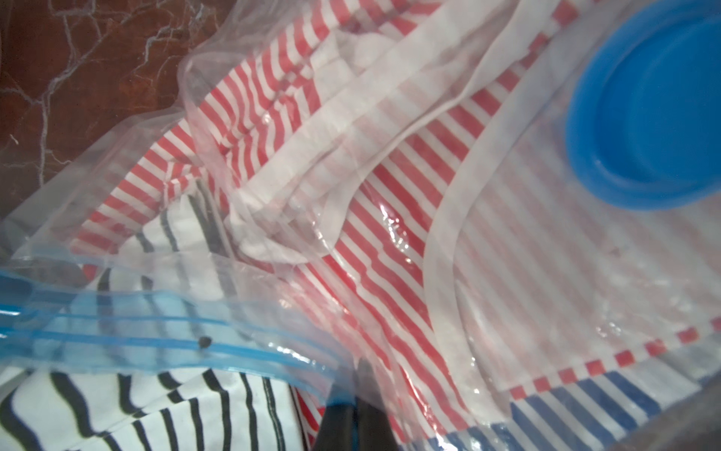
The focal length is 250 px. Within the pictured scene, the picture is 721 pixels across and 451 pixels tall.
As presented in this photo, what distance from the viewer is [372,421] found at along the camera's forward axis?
0.065 m

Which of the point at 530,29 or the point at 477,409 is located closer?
the point at 530,29

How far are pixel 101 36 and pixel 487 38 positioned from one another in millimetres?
258

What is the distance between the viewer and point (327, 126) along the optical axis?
0.345ft

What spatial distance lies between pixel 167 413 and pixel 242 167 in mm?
124

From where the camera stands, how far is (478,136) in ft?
0.316

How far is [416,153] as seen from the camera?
103 millimetres

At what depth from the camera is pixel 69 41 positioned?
192 millimetres

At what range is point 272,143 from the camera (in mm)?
117

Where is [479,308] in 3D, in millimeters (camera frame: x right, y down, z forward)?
(55, 33, 109)

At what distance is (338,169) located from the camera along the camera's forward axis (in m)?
0.109

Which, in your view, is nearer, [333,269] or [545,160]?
[545,160]

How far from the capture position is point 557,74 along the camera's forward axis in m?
0.084

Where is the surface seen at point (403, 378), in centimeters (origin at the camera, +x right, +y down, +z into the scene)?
(2.4, 6.7, 11.9)

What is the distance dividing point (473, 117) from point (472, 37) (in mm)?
25

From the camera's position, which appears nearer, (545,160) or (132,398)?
(545,160)

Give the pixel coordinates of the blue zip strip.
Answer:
[156, 331]

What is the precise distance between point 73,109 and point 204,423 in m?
0.240
